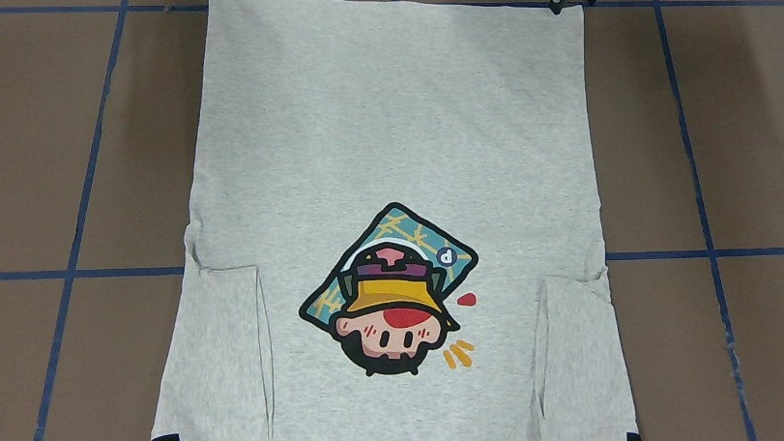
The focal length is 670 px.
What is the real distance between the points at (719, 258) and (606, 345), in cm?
19.6
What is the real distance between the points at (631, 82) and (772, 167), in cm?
22.4
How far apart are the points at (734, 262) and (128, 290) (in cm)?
75.5
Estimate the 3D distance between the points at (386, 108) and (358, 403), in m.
0.39
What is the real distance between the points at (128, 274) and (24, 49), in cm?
38.3
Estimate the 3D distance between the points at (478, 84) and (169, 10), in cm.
46.4
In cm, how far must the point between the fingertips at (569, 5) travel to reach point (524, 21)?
7.8
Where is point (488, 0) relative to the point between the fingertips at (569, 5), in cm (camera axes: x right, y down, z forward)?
-12.2, -0.9, 0.6
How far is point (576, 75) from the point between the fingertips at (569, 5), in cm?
12.4
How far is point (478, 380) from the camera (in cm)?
78.0
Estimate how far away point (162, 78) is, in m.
0.93
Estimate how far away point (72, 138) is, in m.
0.89
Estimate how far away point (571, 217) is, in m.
0.87
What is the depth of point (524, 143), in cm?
90.9
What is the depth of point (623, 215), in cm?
87.7
